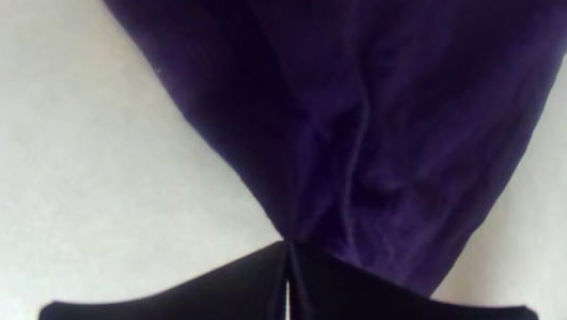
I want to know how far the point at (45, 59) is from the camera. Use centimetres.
11.1 centimetres
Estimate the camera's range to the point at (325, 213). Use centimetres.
14.2 centimetres
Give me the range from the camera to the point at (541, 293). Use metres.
0.211 metres
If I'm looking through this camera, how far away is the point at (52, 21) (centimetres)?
11.2 centimetres
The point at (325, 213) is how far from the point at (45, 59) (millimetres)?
122 millimetres
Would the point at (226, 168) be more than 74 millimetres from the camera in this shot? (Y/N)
Y
